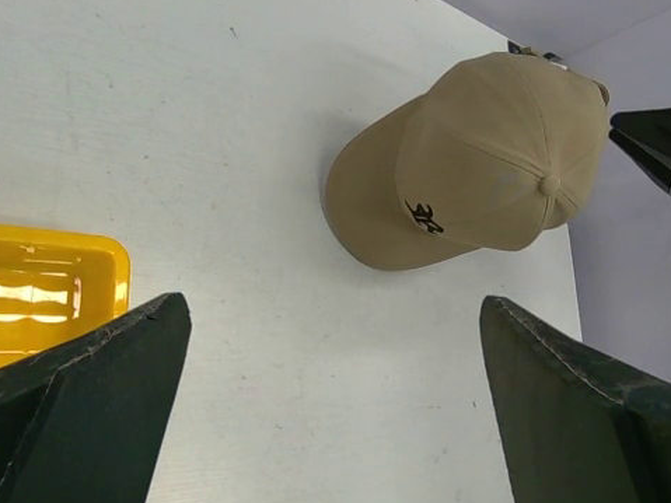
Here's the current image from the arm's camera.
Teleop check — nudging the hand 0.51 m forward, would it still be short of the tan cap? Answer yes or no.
no
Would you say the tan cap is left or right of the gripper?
right
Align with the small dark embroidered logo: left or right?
right
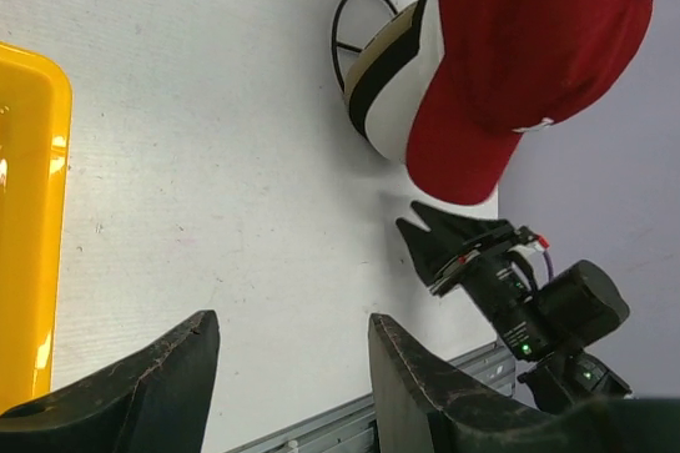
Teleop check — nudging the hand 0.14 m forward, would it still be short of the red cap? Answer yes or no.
yes
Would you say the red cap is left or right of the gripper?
right
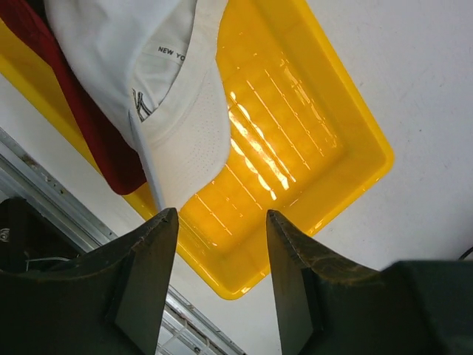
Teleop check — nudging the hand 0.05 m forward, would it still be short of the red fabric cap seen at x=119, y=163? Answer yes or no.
yes
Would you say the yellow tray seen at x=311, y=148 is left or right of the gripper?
right
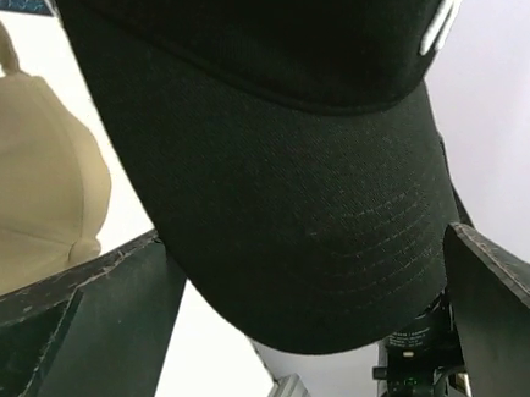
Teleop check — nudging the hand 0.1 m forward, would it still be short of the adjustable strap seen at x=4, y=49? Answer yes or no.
yes
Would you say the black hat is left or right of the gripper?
left
